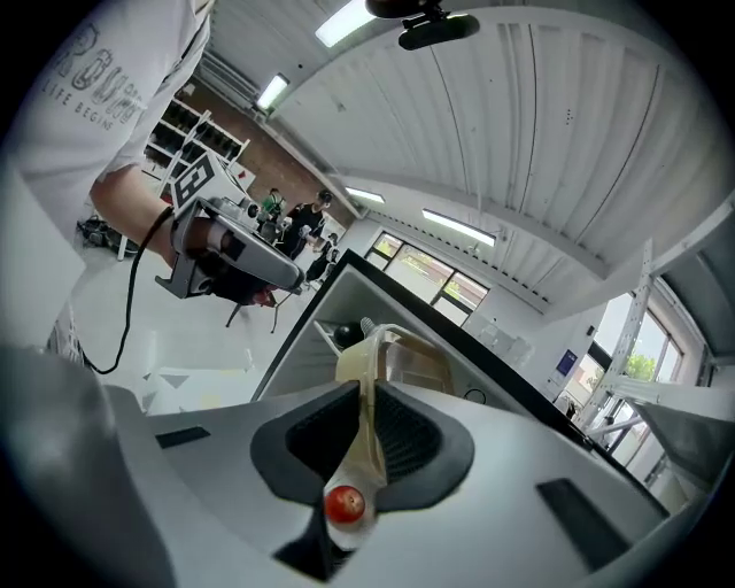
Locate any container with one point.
x=403, y=354
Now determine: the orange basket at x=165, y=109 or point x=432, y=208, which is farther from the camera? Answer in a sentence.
There isn't an orange basket in this view.
